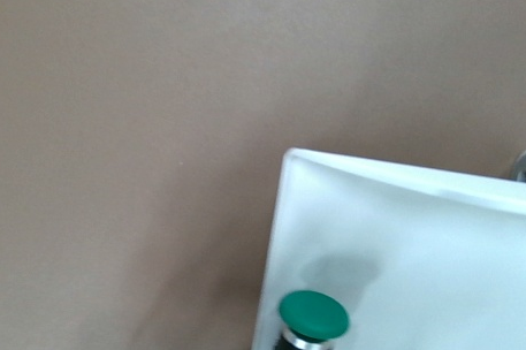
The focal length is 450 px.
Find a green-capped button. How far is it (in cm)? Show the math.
Position in the image: (315, 316)
Endpoints: (279, 305), (348, 325)
Apparent size = √((348 - 279)² + (325 - 305)²) = 72 px
Actual size ≈ 3.5 cm
Depth = focal length · actual size / apparent size = 450 · 3.5 / 72 = 21.9 cm
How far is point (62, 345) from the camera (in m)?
0.403
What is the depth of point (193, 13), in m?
0.297
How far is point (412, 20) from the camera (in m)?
0.278
